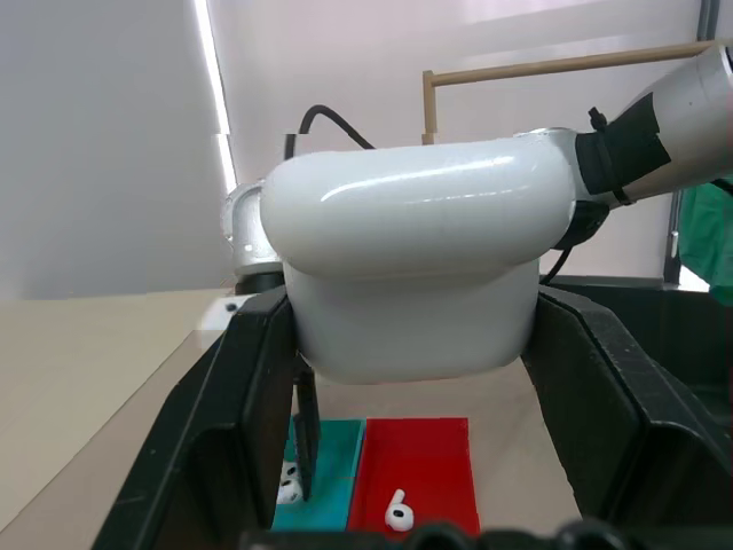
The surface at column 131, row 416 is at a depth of 392 millimetres.
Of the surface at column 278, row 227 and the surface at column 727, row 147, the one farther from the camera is the surface at column 727, row 147.
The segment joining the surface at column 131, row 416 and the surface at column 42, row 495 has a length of 91 millimetres.
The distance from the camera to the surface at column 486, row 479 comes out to 287 millimetres.
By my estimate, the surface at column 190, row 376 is 67 millimetres from the camera.
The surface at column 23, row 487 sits 317 millimetres from the camera.
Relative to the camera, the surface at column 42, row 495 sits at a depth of 309 millimetres.
